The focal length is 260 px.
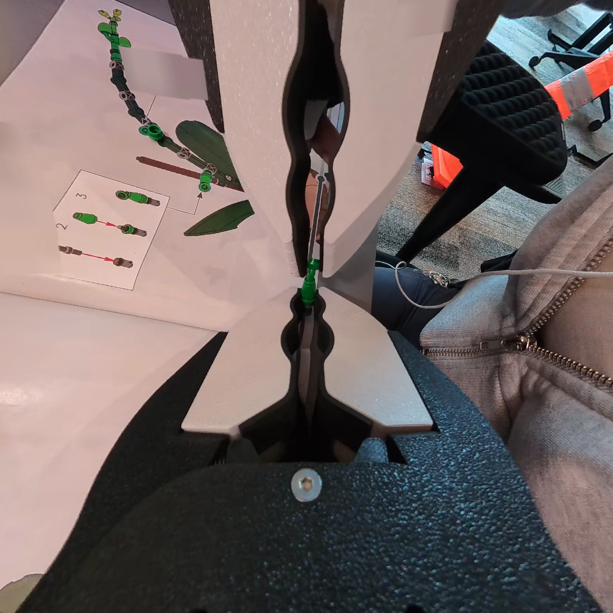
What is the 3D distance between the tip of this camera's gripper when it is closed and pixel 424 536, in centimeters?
11.3

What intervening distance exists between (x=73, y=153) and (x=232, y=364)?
0.474ft

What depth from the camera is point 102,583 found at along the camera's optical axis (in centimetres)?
3.9

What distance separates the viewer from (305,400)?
5.19 inches

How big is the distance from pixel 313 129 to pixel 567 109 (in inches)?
53.45

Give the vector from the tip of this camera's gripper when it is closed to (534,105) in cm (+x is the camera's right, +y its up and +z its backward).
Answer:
(22.7, 19.1, -11.2)

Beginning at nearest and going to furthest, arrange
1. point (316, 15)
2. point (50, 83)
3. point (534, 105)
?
point (316, 15)
point (50, 83)
point (534, 105)

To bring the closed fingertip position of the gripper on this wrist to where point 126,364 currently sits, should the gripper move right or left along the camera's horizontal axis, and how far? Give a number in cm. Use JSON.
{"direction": "left", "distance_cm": 8.0}

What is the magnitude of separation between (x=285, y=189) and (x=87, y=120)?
0.136 metres

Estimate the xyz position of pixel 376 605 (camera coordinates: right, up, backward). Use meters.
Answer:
(0.010, -0.043, -0.037)

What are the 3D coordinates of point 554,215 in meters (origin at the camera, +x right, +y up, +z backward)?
(0.158, 0.058, -0.164)

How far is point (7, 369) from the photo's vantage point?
102mm

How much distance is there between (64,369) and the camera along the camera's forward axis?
10.8 cm

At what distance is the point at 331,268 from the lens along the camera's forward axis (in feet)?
0.344

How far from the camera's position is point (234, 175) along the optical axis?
6.12 inches

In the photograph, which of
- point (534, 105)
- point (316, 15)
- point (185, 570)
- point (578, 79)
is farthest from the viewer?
point (578, 79)

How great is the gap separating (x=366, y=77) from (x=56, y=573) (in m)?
0.126

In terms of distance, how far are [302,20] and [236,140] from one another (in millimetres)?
35

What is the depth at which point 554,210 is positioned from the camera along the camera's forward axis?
0.169 meters

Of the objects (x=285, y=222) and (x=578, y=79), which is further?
(x=578, y=79)

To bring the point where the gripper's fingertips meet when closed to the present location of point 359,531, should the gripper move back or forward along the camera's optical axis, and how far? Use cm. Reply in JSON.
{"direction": "back", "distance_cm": 10.0}

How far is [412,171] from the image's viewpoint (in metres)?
1.242

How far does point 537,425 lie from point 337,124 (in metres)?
0.221

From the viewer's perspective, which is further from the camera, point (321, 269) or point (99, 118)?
point (99, 118)

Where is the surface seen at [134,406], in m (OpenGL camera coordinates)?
(-0.074, -0.043, -0.111)

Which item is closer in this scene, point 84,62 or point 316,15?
point 316,15

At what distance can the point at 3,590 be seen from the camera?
0.087m
